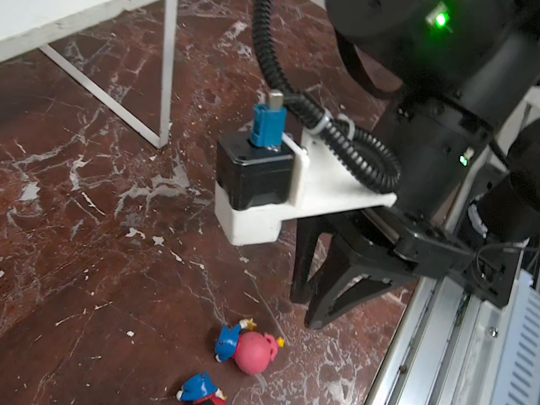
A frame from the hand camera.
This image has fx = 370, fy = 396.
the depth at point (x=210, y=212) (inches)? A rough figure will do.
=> roughly 15 in
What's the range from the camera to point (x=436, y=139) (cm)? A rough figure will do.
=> roughly 20 cm
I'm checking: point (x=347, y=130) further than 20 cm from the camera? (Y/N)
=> N
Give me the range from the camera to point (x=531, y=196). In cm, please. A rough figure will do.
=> roughly 39 cm
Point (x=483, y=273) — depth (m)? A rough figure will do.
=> roughly 0.41 m
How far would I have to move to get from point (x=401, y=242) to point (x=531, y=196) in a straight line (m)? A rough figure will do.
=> roughly 0.28 m
